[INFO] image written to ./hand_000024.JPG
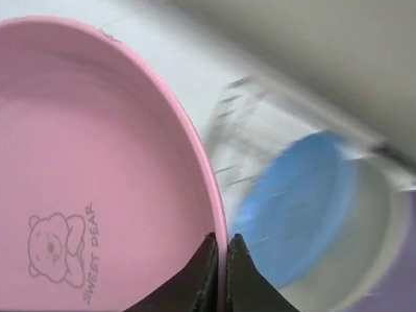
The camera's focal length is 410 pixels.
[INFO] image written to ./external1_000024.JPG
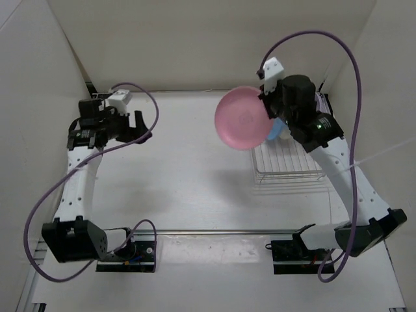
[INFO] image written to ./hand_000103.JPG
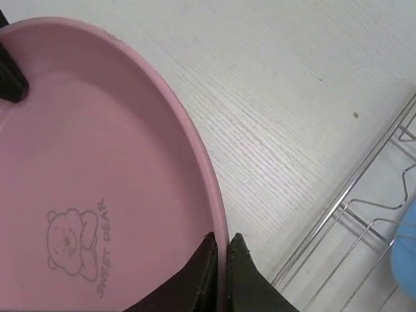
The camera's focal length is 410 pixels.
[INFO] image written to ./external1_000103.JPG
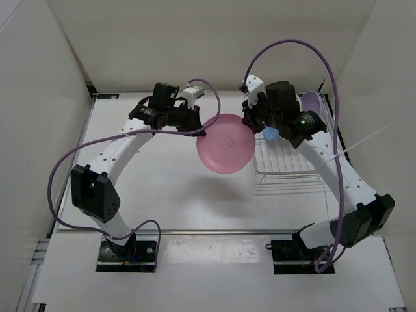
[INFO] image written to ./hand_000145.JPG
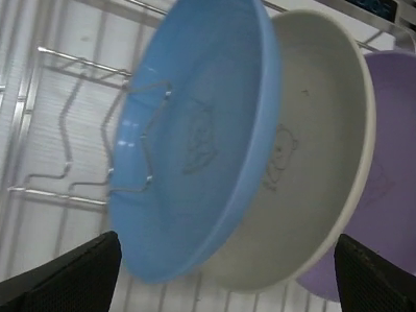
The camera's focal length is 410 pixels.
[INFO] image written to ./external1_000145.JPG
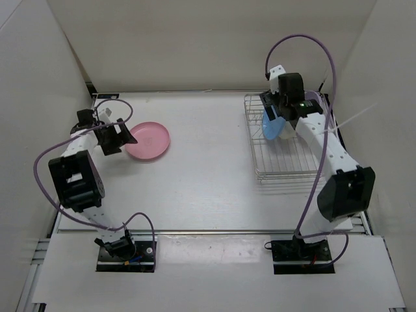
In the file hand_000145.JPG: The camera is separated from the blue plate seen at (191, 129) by 292 millimeters.
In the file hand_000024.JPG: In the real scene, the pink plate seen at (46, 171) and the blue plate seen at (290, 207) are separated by 307 millimeters, point to point.
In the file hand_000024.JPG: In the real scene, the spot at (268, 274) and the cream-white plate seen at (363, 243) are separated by 104 millimeters, point to point.
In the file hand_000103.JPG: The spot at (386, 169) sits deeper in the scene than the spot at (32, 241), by 219 millimeters.
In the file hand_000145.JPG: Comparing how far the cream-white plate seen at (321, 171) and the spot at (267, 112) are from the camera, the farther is the cream-white plate seen at (321, 171).
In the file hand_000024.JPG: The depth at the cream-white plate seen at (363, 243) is 403 millimeters.
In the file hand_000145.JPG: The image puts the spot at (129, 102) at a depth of 340 millimeters.
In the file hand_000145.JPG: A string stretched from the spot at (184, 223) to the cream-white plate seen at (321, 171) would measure 93 millimeters.
